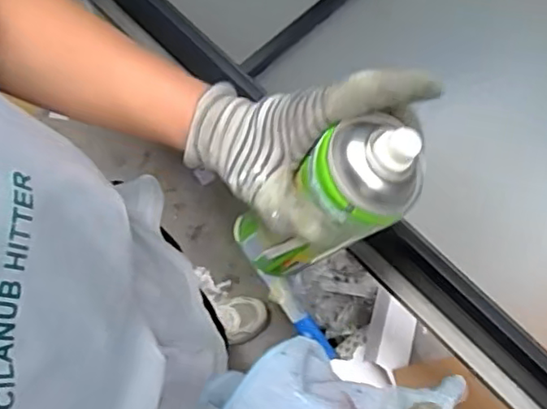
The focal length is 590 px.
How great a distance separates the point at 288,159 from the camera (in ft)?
1.141

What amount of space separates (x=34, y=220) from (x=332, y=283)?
581 mm

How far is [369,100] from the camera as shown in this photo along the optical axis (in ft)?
1.058

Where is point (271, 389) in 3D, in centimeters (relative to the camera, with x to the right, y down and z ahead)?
(0.1, 11.0, 34.5)

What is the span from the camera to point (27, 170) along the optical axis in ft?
1.016

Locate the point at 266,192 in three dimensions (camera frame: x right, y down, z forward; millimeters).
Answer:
(-2, -6, 344)

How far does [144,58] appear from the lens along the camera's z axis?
1.317 feet

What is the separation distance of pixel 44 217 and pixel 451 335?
33.6 cm

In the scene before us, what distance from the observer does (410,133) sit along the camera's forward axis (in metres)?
0.308

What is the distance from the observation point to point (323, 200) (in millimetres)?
330

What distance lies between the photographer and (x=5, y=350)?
0.287 meters

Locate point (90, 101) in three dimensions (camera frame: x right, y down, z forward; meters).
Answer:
(-0.114, -0.065, 0.404)

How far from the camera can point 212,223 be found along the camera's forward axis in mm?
1550

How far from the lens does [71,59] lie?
39.5 centimetres
